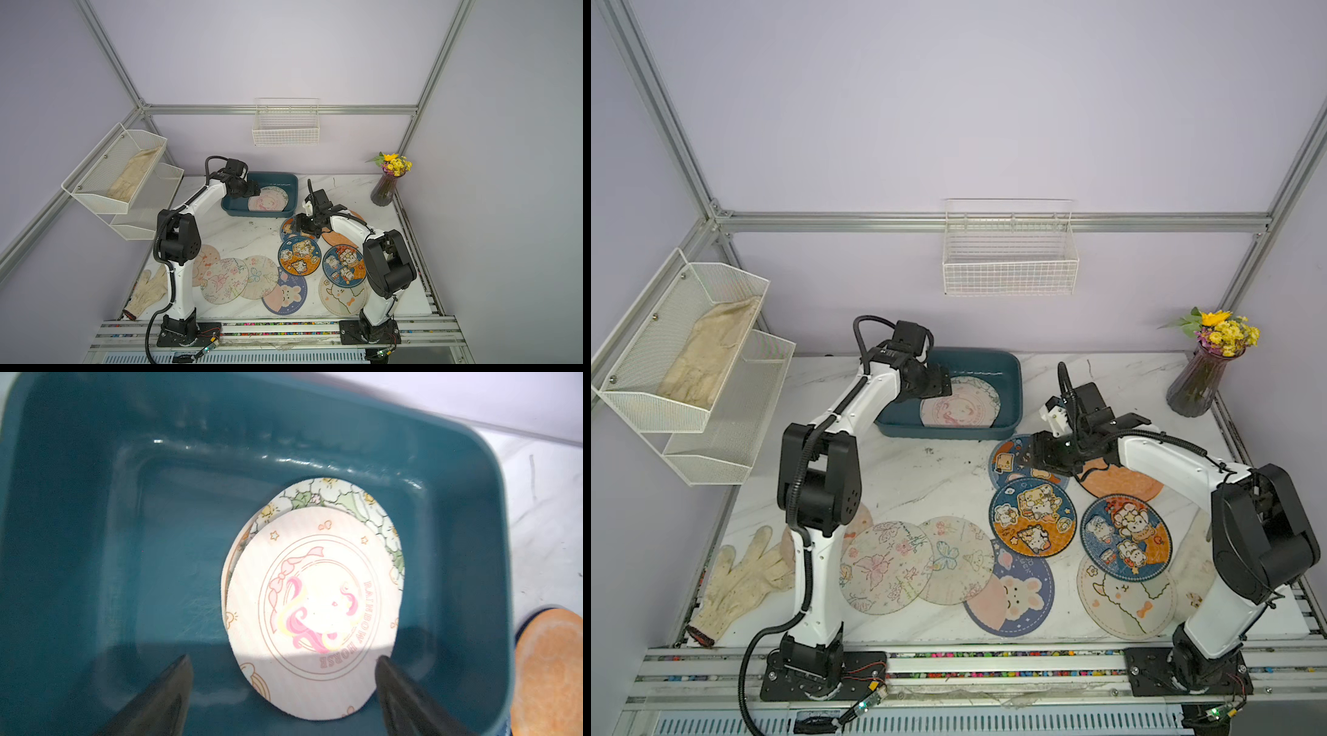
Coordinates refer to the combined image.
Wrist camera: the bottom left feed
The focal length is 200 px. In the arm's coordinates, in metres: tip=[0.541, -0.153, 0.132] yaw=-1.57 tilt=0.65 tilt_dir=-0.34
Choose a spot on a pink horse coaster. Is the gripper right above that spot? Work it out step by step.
Pink horse coaster: pixel (314, 611)
Where the gripper would land: (263, 626)
Gap right in the image ≈ 0.048 m
Gap up in the image ≈ 0.010 m
Image right, in the arm's axes = (cos(yaw), sin(yaw)) = (cos(-1.57), sin(-1.57)) = (0.001, -1.000)
Image up, in the arm's axes = (-sin(yaw), cos(yaw)) = (1.000, 0.001)
Move = gap right × image right + gap up × image up = 0.048 × (0.001, -1.000) + 0.010 × (1.000, 0.001) = (0.010, -0.048) m
New position = tip + move = (0.541, -0.153) + (0.010, -0.048) = (0.551, -0.201) m
Distance to move = √(0.010² + (-0.048)²) = 0.049 m
Lined up (within 0.02 m)? 0.049 ≥ 0.02, so no
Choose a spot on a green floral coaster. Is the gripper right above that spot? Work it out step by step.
Green floral coaster: pixel (346, 498)
Where the gripper would land: (263, 626)
Gap right in the image ≈ 0.086 m
Gap up in the image ≈ 0.118 m
Image right, in the arm's axes = (cos(yaw), sin(yaw)) = (cos(-1.57), sin(-1.57)) = (0.001, -1.000)
Image up, in the arm's axes = (-sin(yaw), cos(yaw)) = (1.000, 0.001)
Move = gap right × image right + gap up × image up = 0.086 × (0.001, -1.000) + 0.118 × (1.000, 0.001) = (0.118, -0.086) m
New position = tip + move = (0.541, -0.153) + (0.118, -0.086) = (0.659, -0.239) m
Distance to move = √(0.118² + (-0.086)²) = 0.146 m
Lined up (within 0.02 m)? 0.146 ≥ 0.02, so no
